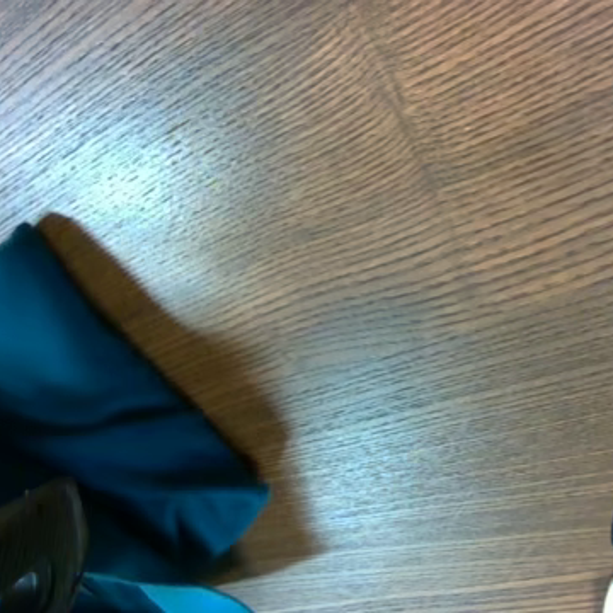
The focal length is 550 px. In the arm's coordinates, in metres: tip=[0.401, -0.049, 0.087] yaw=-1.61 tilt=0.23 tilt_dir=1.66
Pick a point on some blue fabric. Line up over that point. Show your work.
Blue fabric: pixel (16, 399)
Where the gripper would land: (429, 283)
Error right in the picture ≈ -0.165 m
Error up in the picture ≈ -0.062 m
Picture right, in the arm's axes = (cos(yaw), sin(yaw)) = (cos(-1.61), sin(-1.61)) = (-0.039, -0.999)
Picture up, in the arm's axes = (-sin(yaw), cos(yaw)) = (0.999, -0.039)
Move = error right × picture right + error up × picture up = -0.165 × (-0.039, -0.999) + (-0.062) × (0.999, -0.039) = (-0.056, 0.167) m
New position = tip + move = (0.401, -0.049) + (-0.056, 0.167) = (0.345, 0.118) m
Distance to move = √((-0.056)² + 0.167²) = 0.176 m
Lined up to begin with (within 0.02 m)? 0.176 ≥ 0.02, so no
